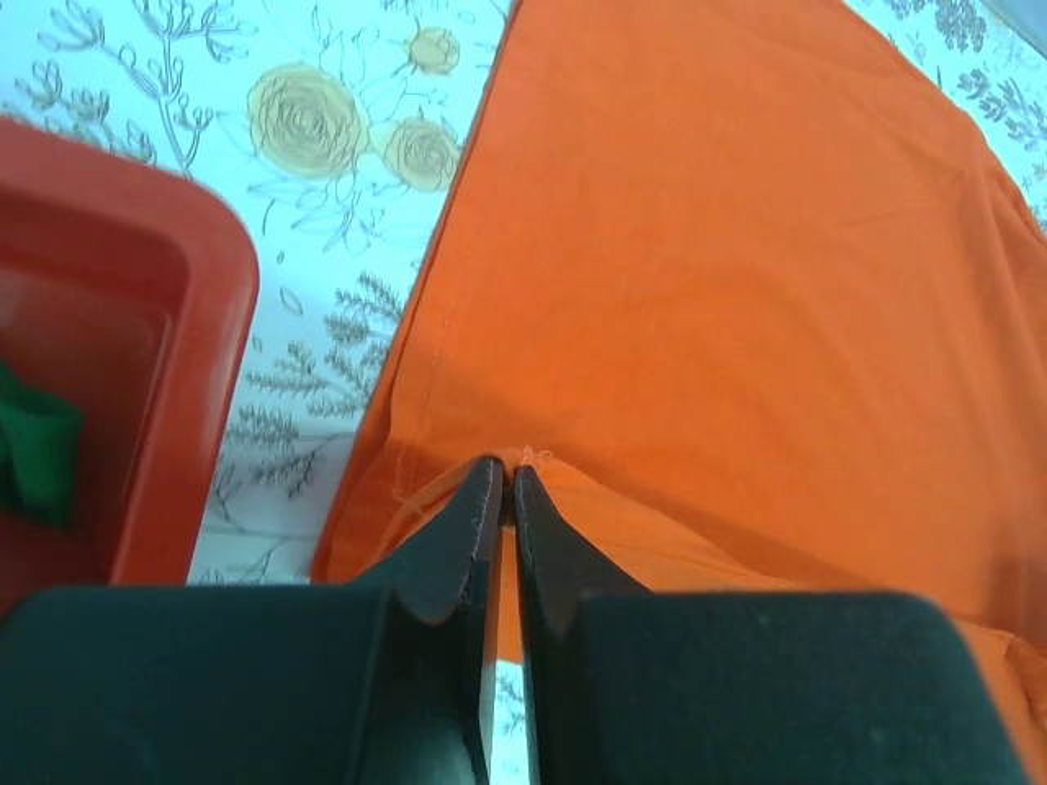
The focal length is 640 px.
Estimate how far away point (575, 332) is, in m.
0.256
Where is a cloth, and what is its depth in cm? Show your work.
Pixel: (41, 426)
Opposite edges: (41, 391), (41, 522)
Span in the image = 522 - 391 = 131 px
Physical span ≈ 3.3 cm
Depth = focal length * physical span / span in the image = 640 * 3.3 / 131 = 16.1 cm
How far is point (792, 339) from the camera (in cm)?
30.7
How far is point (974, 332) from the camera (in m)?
0.370
